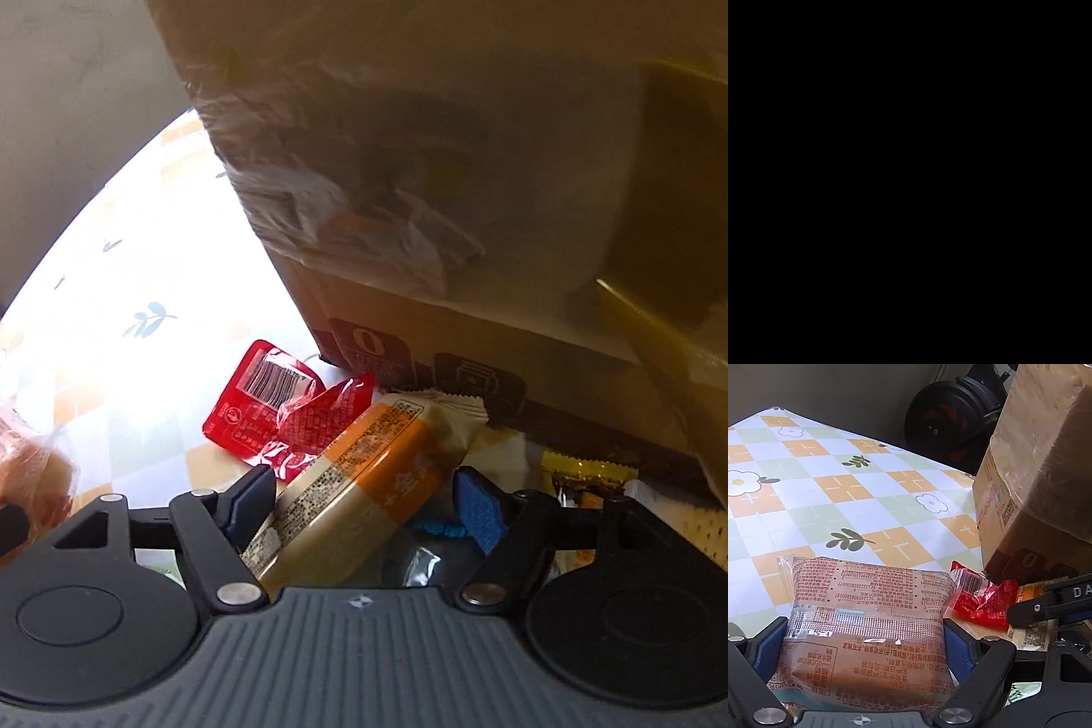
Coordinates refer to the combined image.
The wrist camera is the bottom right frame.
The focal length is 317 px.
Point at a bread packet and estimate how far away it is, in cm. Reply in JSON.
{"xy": [869, 601], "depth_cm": 13.8}
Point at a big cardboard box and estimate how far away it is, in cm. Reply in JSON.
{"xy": [1059, 483], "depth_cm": 22.2}
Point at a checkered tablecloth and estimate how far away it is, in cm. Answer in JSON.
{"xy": [742, 516], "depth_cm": 28.5}
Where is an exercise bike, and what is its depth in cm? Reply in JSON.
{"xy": [958, 419], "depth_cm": 117.8}
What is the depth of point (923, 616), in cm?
13.4
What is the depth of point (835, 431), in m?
0.499
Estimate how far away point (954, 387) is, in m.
1.145
